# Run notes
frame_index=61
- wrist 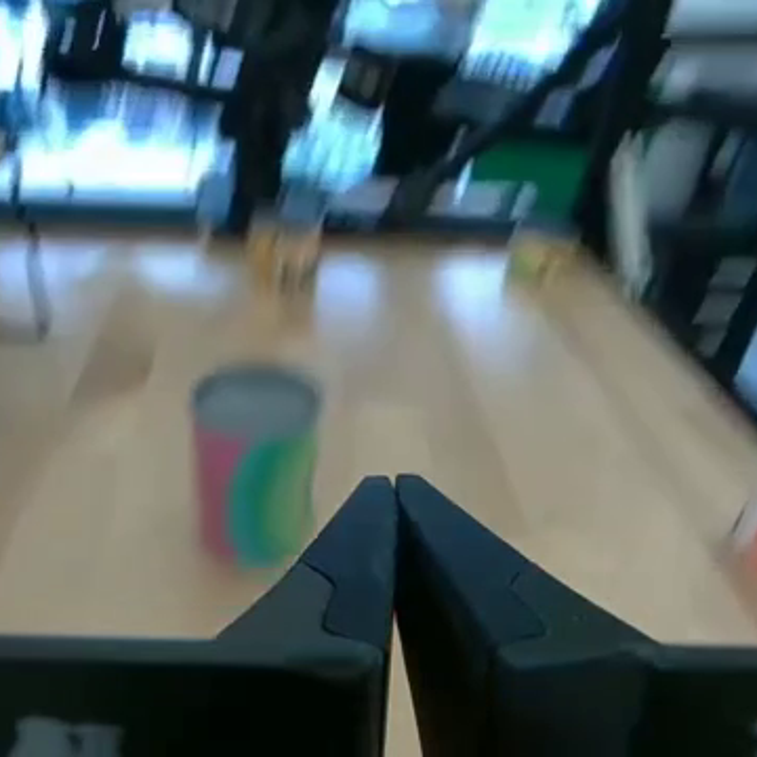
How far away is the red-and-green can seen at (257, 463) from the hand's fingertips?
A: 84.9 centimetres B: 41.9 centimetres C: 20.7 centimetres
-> C
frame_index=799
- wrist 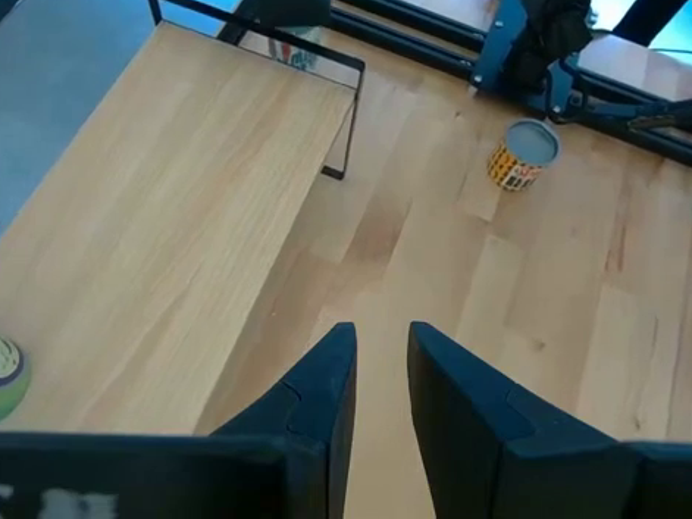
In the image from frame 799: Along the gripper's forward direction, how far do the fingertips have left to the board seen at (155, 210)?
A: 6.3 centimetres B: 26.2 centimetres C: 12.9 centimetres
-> B
